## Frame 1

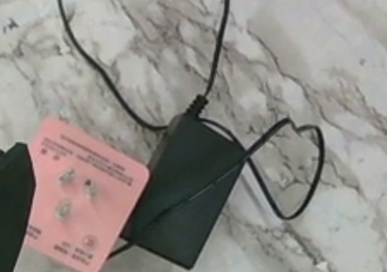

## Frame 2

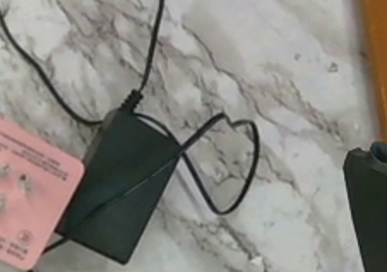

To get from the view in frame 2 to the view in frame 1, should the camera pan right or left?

Left

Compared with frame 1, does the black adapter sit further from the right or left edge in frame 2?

Right

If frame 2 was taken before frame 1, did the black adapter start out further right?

No

